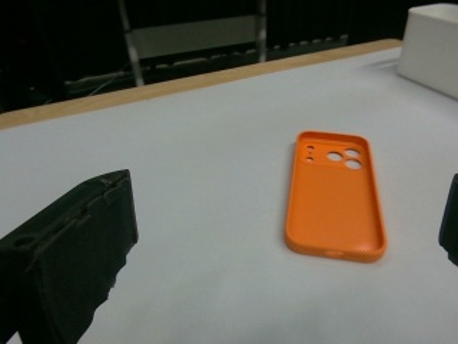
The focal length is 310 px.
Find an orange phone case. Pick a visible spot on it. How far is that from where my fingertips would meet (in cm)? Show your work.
Where the fingertips would meet: at (287, 190), depth: about 11.2 cm
Orange phone case: at (335, 195), depth: about 27.2 cm
Forward = object depth - fingertip depth = 27.2 - 11.2 = 16.0 cm
Right of the fingertips: about 5.8 cm
Down from the fingertips: about 1.4 cm
Distance = sqrt(forward^2 + right^2 + down^2) = sqrt(16.0^2 + 5.8^2 + 1.4^2) = 17.1 cm
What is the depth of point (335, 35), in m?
2.61
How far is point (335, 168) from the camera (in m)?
0.30
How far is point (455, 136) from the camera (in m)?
0.35
